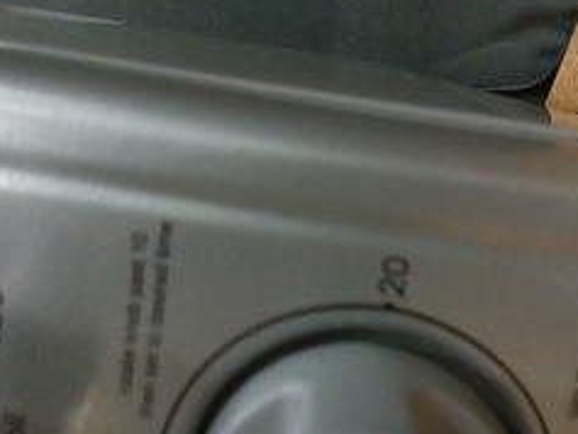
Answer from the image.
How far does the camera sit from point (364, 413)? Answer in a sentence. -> The camera sees point (364, 413) at a depth of 6.7 cm.
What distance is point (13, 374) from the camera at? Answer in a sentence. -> The range from the camera to point (13, 374) is 8.0 cm.
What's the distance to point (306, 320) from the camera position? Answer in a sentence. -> Point (306, 320) sits 7.7 cm from the camera.
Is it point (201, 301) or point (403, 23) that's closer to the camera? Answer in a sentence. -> Weighing point (201, 301) against point (403, 23) for camera distance, the nearer is point (201, 301).
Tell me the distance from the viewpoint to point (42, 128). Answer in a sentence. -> The estimated depth of point (42, 128) from the camera is 7.5 cm.
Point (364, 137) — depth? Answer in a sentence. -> In this image, the depth of point (364, 137) is roughly 7.5 cm.
